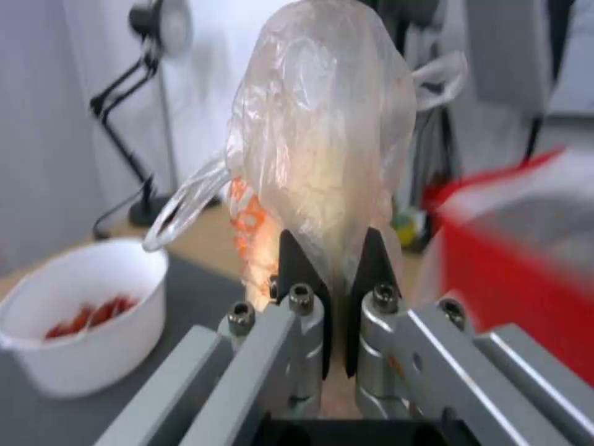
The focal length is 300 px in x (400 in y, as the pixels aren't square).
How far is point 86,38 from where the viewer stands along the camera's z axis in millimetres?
1076

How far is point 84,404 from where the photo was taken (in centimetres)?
45.9

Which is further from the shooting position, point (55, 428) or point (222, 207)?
point (222, 207)

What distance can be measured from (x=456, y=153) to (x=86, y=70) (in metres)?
2.67

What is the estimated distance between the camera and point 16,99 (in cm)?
96.6

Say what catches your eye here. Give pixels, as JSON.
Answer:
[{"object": "crinkled small clear bag", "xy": [322, 142]}]

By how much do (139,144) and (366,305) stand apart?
1.16m

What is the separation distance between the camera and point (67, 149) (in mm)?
1129

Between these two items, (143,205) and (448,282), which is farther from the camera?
(143,205)

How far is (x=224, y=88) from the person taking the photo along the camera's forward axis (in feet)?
2.92

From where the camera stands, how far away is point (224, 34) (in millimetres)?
835

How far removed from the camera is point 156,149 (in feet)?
3.45

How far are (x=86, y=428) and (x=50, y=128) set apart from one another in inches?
38.16

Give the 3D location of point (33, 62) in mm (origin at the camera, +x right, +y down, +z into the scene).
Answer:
(-864, -404, 1005)

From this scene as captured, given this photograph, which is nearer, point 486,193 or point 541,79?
point 486,193

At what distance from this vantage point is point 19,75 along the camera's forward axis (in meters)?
0.97

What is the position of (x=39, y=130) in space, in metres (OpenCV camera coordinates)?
(-0.871, -0.244, 1.036)

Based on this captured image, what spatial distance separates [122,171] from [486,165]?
266.7 centimetres
